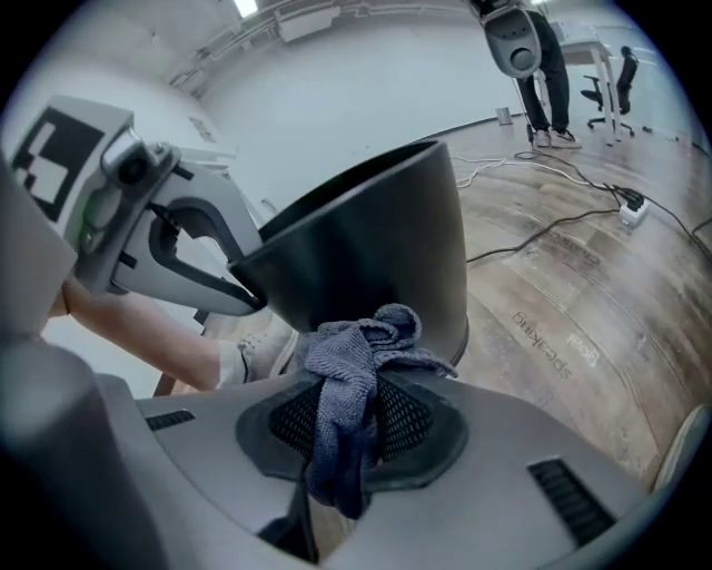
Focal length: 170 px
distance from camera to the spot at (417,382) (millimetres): 74
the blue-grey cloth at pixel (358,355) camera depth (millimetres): 88
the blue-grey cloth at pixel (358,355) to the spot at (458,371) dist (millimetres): 193
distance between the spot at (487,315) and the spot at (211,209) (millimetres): 349
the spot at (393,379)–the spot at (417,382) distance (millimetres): 13
